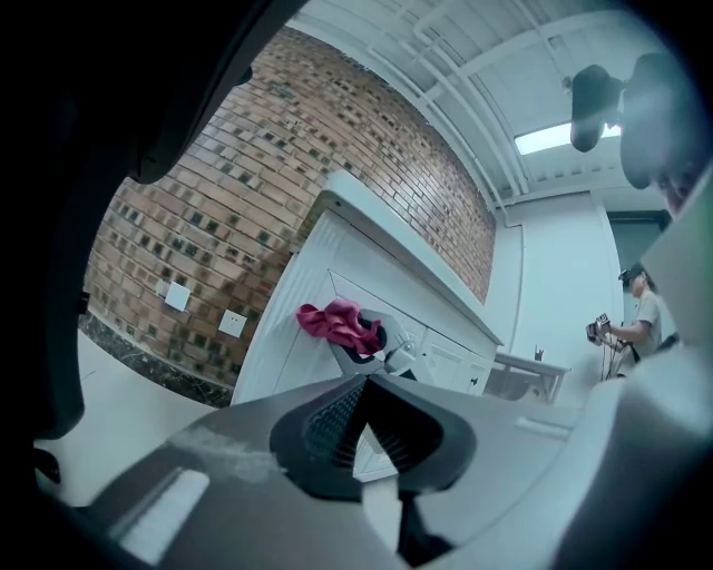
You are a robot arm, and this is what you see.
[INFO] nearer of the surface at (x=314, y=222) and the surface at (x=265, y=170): the surface at (x=314, y=222)
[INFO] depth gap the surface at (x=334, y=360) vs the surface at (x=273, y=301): 4.5 cm
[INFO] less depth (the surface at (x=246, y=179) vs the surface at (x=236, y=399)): the surface at (x=236, y=399)
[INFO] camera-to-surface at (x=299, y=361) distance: 24.6 cm
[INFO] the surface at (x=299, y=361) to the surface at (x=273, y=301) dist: 10.3 cm
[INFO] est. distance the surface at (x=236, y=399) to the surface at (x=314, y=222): 31.1 cm
